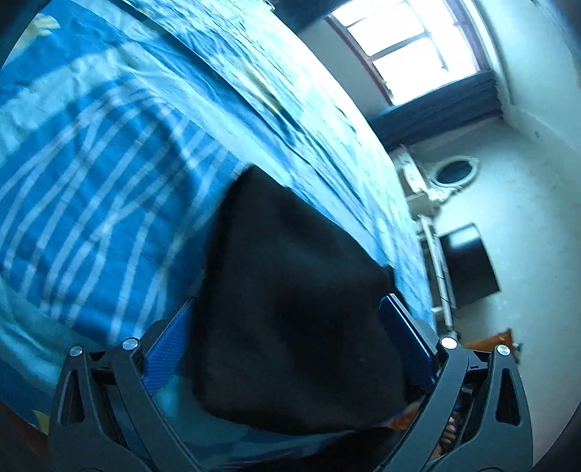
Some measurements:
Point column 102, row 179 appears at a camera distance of 0.08 meters.
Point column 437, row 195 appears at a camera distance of 2.37 meters.
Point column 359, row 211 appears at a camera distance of 0.38 meters.
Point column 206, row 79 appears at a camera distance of 0.18 meters.
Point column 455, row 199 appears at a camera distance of 2.28 meters.
